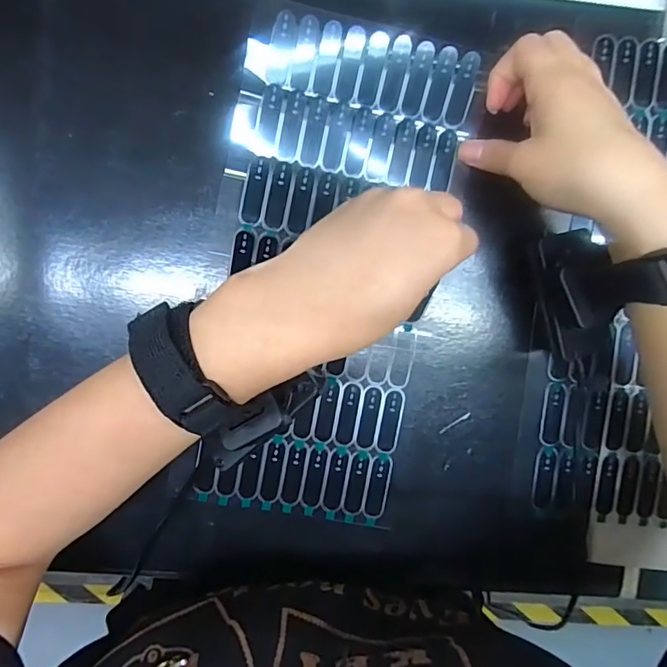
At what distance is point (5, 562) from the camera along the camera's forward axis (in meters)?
0.213

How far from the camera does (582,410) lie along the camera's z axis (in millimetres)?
318

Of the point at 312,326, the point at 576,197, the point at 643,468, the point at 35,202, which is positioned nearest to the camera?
the point at 312,326

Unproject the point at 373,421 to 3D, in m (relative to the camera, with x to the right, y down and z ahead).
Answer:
(0.024, 0.054, 0.304)

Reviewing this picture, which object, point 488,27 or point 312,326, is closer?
point 312,326

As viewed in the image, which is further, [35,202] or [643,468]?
[643,468]

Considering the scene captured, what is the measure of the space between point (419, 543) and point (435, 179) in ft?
0.731

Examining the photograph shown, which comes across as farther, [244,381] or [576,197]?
[576,197]

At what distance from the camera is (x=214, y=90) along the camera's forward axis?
0.273m

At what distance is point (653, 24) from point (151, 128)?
0.301m

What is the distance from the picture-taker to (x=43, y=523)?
21.0 centimetres

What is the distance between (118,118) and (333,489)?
0.253m

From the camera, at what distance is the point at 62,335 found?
271 mm

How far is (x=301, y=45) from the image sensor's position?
26.8 centimetres

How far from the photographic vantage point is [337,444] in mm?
302

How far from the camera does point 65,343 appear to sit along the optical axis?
0.272 m

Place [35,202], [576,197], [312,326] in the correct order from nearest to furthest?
[312,326] < [576,197] < [35,202]

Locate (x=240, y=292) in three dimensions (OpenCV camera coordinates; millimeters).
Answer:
(-38, -17, 196)

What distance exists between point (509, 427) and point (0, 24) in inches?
14.83

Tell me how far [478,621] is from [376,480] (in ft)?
0.290

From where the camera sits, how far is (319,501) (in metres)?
0.304

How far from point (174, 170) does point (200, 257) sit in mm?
52

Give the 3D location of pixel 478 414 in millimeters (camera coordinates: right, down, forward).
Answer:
(90, 51, 314)
